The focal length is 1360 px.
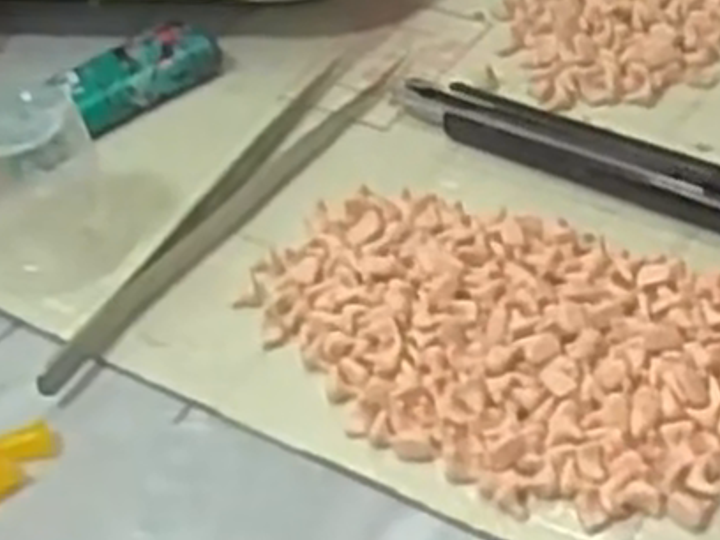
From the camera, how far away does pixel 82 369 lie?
0.30 m

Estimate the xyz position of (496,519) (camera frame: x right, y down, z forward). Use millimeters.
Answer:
(26, 47, 253)

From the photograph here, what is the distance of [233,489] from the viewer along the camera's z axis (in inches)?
10.58

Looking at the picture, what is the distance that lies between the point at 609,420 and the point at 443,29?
15.3 centimetres

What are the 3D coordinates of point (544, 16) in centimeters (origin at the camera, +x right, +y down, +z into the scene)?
(5.0, -6.7, 36.2)

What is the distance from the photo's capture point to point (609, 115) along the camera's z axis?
335mm

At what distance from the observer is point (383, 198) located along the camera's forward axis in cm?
31.4

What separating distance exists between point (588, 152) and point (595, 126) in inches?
0.69

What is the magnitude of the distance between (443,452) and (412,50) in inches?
5.60

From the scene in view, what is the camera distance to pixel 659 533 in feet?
0.80

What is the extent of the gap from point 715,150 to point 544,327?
0.08 m

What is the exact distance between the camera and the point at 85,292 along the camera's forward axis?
31.1 cm

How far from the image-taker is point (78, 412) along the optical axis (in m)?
0.29

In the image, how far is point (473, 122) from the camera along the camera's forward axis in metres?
0.34

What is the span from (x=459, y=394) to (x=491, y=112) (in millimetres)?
93

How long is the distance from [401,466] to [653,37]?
0.479 feet

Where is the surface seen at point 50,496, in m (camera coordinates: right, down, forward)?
(-0.061, 0.045, 0.275)

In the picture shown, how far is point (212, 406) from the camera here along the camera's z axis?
0.937ft
